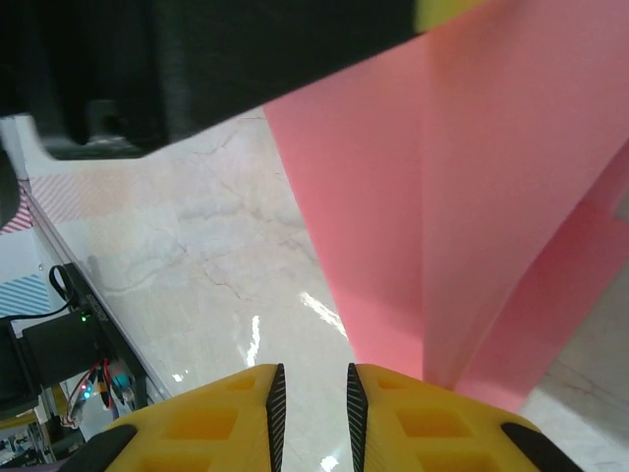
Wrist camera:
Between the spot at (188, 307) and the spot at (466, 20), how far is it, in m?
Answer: Approximately 0.203 m
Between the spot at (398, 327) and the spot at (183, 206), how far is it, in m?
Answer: Approximately 0.133 m
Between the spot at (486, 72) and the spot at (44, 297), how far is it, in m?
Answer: Approximately 0.790 m
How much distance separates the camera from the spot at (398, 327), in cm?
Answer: Approximately 11.7 cm
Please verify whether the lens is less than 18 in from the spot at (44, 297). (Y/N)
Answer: N
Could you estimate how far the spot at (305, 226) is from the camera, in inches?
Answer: Approximately 5.4 in
